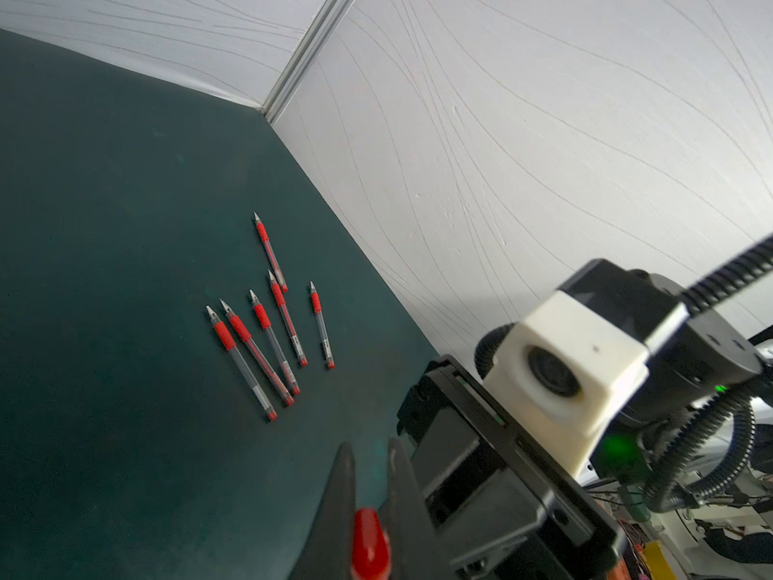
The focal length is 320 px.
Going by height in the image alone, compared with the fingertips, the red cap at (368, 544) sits lower.
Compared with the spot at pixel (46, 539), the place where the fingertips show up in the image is higher.
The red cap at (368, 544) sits 2.0 centimeters from the gripper's fingertips.
